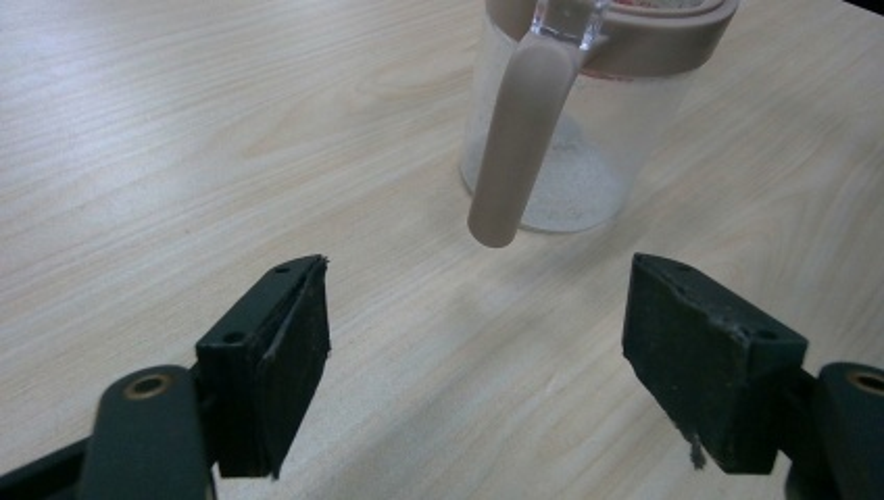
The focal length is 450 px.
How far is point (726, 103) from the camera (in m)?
0.279
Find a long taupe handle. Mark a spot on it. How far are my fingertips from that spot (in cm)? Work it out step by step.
Where the fingertips would meet: at (480, 280), depth ≈ 11.4 cm
Long taupe handle: at (522, 126), depth ≈ 12.2 cm
Ahead = object depth - fingertip depth = 12.2 - 11.4 = 0.8 cm
Right of the fingertips ≈ 1.2 cm
Down from the fingertips ≈ -4.1 cm
Straight-line distance = sqrt(ahead^2 + right^2 + down^2) = sqrt(0.8^2 + 1.2^2 + (-4.1)^2) = 4.3 cm
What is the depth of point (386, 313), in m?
0.166
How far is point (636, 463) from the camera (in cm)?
14.1
